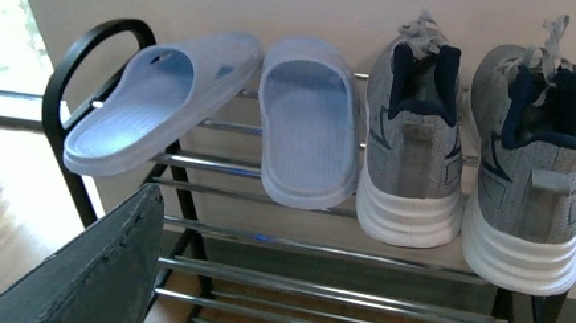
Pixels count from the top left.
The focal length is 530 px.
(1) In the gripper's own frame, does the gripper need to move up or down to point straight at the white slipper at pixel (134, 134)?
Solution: For pointing at the white slipper at pixel (134, 134), the required vertical shift in gripper coordinates is down.
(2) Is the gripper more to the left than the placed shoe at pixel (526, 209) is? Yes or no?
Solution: Yes.
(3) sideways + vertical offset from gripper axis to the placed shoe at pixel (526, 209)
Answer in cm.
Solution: In the gripper's own frame, pointing the fingers straight at the placed shoe at pixel (526, 209) calls for a shift of 11.3 centimetres right and 17.2 centimetres down.
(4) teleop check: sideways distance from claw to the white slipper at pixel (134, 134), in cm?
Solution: About 18.2 centimetres left, I think.
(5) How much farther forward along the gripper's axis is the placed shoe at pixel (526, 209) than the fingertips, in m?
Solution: The placed shoe at pixel (526, 209) is 0.180 metres ahead.
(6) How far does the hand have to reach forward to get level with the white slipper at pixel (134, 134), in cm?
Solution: 28.7 centimetres in the pointing direction.
